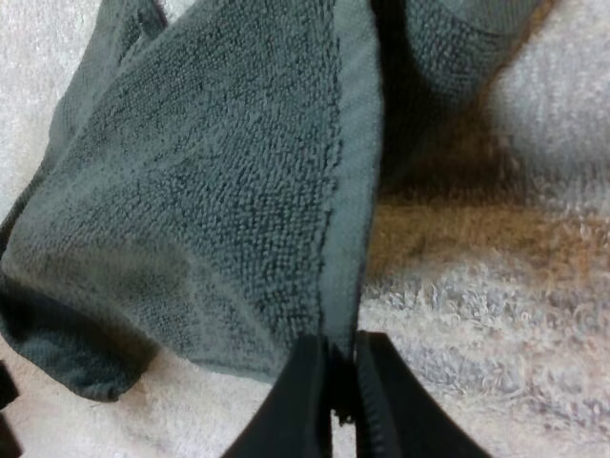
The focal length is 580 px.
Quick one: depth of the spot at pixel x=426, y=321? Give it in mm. About 200 millimetres.
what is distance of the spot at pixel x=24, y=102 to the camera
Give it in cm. Approximately 34.4 centimetres.
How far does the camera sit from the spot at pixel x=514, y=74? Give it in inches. Its depth is about 6.6 inches.
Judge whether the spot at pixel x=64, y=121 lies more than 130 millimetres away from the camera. Yes.
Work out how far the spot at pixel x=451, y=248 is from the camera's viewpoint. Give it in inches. The depth is 7.4 inches.
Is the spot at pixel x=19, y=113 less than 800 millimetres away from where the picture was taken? Yes.
